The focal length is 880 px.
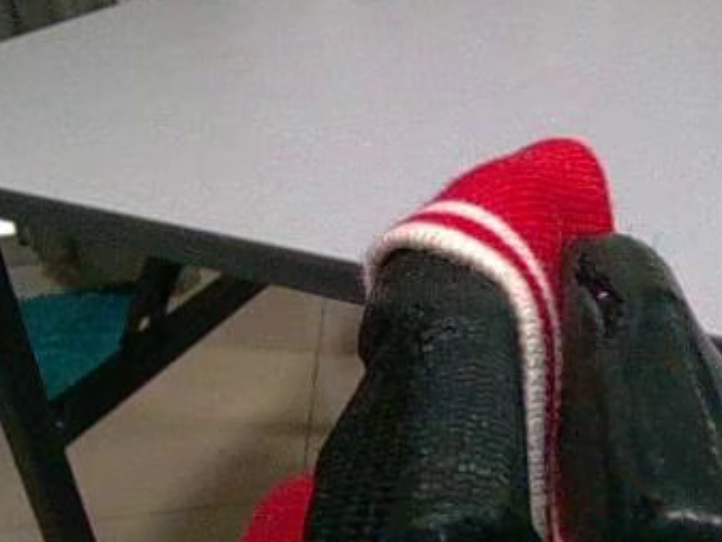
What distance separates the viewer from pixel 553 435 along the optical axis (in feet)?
0.252

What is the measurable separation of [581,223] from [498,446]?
42 mm

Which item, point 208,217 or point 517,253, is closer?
point 517,253

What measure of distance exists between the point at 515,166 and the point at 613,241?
0.047ft

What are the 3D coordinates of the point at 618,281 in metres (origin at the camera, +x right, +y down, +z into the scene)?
(0.024, 0.001, 0.078)

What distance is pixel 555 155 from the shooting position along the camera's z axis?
10.0 cm

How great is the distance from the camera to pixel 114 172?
0.430 m

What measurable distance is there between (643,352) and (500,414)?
0.54 inches

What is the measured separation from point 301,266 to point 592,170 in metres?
0.245

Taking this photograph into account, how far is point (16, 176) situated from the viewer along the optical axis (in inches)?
17.41

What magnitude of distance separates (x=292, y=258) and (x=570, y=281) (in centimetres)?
26.5

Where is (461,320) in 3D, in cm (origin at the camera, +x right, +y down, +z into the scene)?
(0.9, 0.4, 7.3)

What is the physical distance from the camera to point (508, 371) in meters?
0.069

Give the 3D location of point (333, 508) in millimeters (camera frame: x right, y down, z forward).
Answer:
(-2, 17, 63)

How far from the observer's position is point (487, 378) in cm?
6.7

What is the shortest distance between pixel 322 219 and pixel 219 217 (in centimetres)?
4.7

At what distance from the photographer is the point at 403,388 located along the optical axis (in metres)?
0.067

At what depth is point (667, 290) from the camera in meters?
0.078

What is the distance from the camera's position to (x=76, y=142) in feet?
1.546
